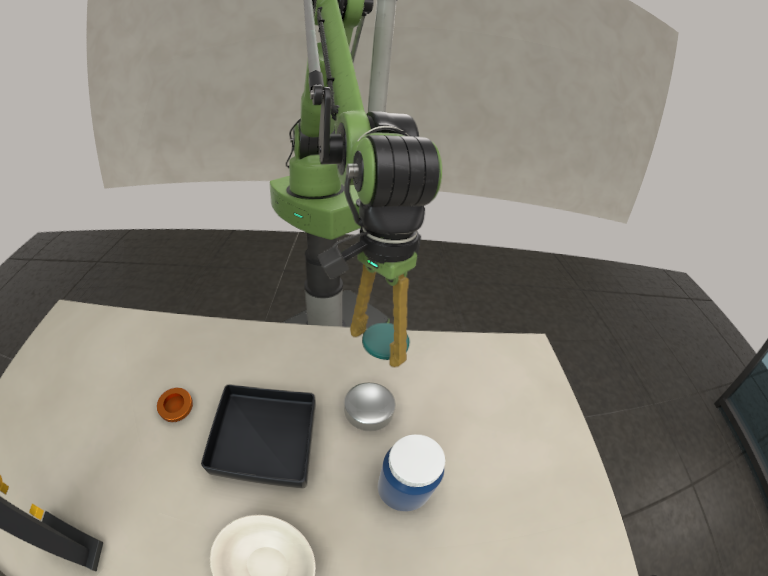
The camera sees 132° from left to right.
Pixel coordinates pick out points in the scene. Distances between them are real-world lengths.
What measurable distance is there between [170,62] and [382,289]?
145.99 inches

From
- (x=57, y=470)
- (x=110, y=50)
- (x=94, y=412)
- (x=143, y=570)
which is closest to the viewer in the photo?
(x=143, y=570)

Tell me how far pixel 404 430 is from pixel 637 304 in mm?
2904

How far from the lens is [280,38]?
9.047 feet

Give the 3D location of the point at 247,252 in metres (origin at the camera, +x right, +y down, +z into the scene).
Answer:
(-1.067, -0.277, 2.442)

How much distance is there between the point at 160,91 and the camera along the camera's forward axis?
291.5 cm

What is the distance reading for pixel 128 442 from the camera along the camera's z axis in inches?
17.91

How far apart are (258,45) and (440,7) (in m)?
2.001

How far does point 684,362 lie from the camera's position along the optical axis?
1825 millimetres

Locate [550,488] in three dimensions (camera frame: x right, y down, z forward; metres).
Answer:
(0.307, 0.369, 0.482)

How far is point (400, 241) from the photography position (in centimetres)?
35.7

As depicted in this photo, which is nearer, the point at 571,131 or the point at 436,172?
the point at 436,172

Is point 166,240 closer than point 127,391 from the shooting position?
No

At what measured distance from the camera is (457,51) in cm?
291.6

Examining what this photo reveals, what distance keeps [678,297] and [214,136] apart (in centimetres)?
562.9

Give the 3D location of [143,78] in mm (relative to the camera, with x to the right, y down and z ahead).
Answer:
(-2970, -2587, 2765)

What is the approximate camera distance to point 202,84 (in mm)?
2961

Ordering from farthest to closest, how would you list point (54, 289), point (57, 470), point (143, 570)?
point (54, 289) → point (57, 470) → point (143, 570)

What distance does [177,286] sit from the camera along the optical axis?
6.639 feet

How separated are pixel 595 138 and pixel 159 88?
5557 millimetres

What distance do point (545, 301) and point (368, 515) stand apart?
88.31 inches

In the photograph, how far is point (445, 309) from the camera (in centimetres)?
211.6

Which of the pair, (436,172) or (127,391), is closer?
(436,172)
